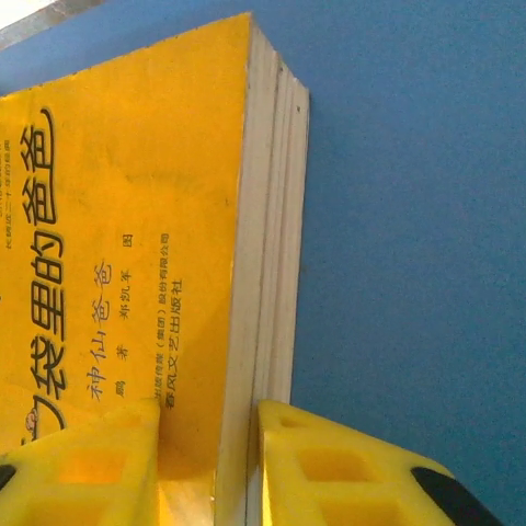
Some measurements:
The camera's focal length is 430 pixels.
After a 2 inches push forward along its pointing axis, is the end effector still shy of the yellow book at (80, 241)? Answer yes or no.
no

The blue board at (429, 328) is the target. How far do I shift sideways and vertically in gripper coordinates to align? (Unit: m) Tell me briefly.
The gripper should go 0.045 meters right and 0.020 meters up.

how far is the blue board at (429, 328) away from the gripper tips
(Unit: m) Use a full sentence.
The gap between the jaw tips and the blue board at (429, 328) is about 0.050 meters.

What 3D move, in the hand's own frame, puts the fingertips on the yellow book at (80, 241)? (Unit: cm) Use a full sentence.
Move the gripper 3.3 centimeters left, 3.0 centimeters up and 2.9 centimeters forward.

